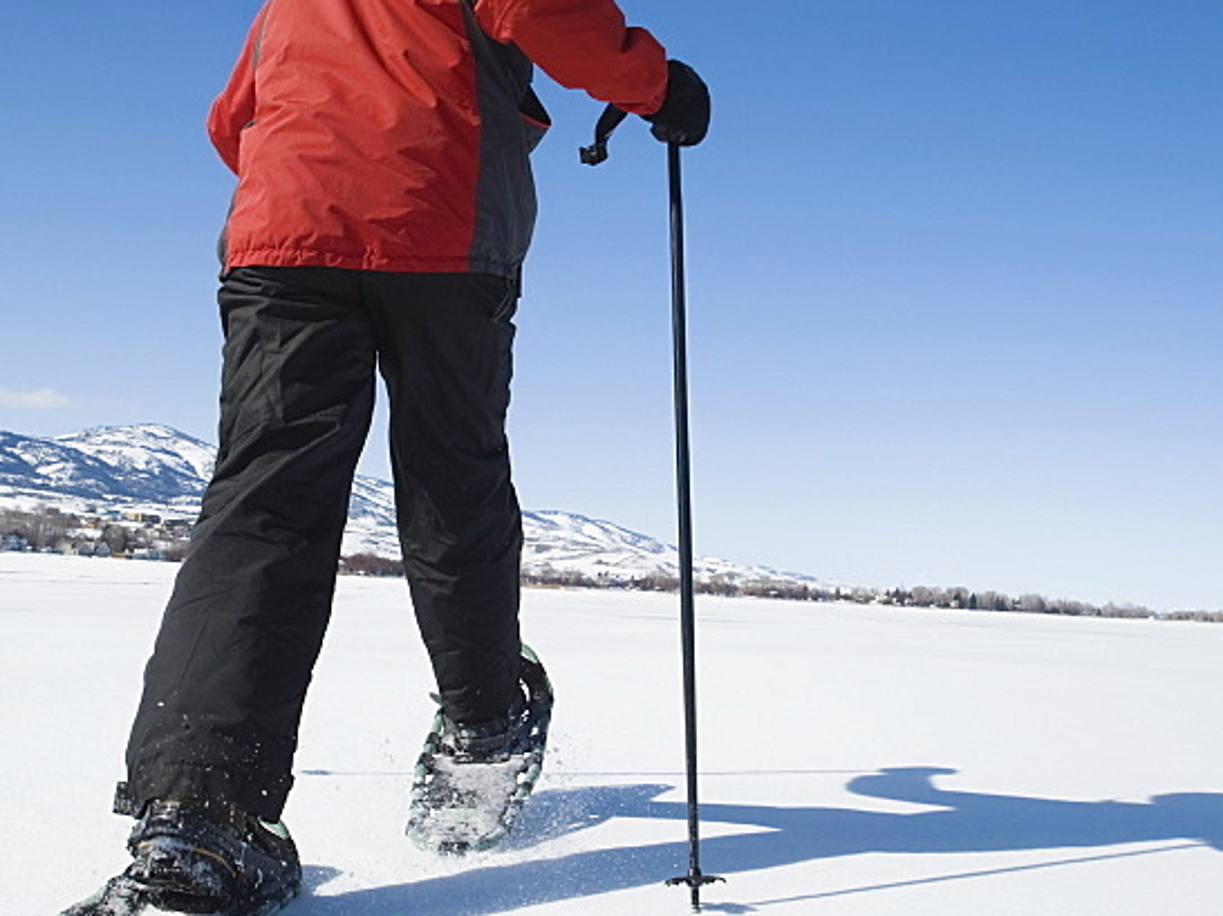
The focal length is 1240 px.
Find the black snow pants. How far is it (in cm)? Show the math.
Location: (305, 502)
Endpoints: (211, 798), (435, 278)
Size in pixels = √((435 − 211)² + (798 − 278)²) = 566 px
Actual size ≈ 82.1 cm
Depth = focal length × actual size ÷ size in pixels = 1240 × 82.1 ÷ 566 = 179.9 cm
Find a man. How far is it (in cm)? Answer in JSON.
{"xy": [343, 305], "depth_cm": 185.7}
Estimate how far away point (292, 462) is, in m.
1.744
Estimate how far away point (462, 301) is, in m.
1.920
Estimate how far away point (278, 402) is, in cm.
177.4
